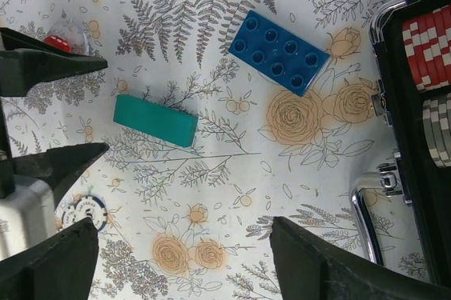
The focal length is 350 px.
How far in the gripper's pointing direction does the blue bumpy brick located at 266,46 lie beyond the fingertips, in mm?
Approximately 142 mm

which way to nudge the arm for the blue bumpy brick located at 266,46, left or right
Right

